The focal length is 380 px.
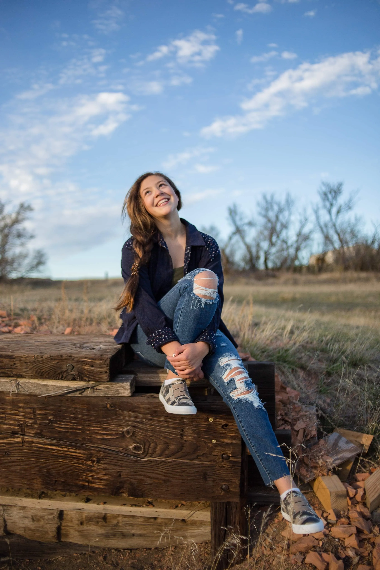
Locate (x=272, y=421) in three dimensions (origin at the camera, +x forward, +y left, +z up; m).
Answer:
(2.64, -0.57, -0.94)

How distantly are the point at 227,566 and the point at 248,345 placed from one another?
2.15 meters

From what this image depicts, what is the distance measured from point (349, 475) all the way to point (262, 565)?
106 cm

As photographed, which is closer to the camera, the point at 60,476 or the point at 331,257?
the point at 60,476

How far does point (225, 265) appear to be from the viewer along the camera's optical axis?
2362 cm

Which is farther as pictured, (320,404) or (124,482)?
(320,404)

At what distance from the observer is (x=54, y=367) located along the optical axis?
224 centimetres

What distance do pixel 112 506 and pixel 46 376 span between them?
2.91ft

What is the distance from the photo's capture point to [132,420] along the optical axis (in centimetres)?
216

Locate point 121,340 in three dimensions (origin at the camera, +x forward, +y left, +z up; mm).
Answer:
(2574, 456, -371)

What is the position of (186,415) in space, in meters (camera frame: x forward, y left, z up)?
(2.13, 0.02, -0.73)

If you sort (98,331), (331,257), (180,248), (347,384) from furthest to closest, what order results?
1. (331,257)
2. (98,331)
3. (347,384)
4. (180,248)

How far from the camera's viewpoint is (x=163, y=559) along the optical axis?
2.29 metres

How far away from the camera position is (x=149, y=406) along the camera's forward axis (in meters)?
2.14

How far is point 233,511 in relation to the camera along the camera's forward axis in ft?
7.23

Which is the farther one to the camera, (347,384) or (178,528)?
(347,384)

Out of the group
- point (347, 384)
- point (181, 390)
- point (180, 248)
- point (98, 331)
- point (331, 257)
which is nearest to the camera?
point (181, 390)

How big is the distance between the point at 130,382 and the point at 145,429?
0.90ft

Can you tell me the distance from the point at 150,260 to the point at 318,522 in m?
1.85

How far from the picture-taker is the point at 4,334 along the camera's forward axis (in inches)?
122

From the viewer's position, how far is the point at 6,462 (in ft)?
7.57

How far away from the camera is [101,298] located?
375 inches

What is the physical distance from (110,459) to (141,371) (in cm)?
54
